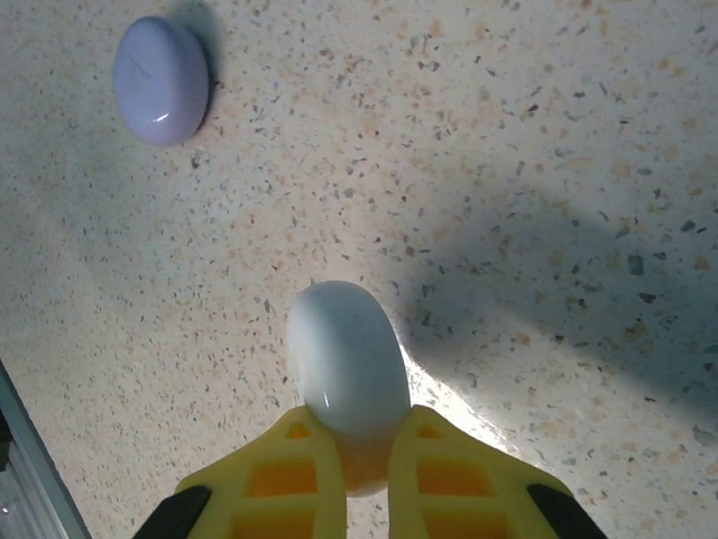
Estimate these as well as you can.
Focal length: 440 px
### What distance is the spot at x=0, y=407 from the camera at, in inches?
About 15.1 in

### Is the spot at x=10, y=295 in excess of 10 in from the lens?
Yes

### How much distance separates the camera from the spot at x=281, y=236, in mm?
About 164 mm

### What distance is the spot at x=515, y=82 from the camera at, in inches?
About 4.4 in

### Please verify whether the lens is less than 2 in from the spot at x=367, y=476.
No

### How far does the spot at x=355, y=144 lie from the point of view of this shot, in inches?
About 5.5 in

